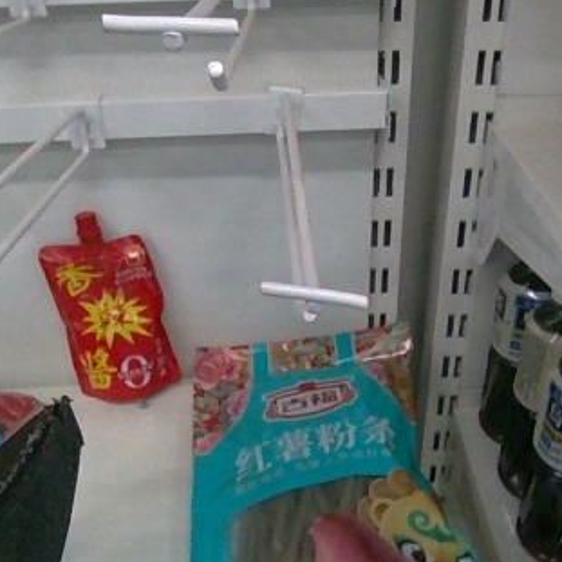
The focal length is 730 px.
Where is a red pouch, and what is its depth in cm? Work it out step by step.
Position in the image: (103, 281)
Edges: (64, 321), (161, 289)
Size in the image = √((161 - 64)² + (321 - 289)²) = 102 px
Real size ≈ 8.8 cm
Depth = focal length × real size / size in the image = 730 × 8.8 / 102 = 63.0 cm
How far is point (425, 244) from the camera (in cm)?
67.6
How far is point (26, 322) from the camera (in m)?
0.643
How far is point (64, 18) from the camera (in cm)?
50.6
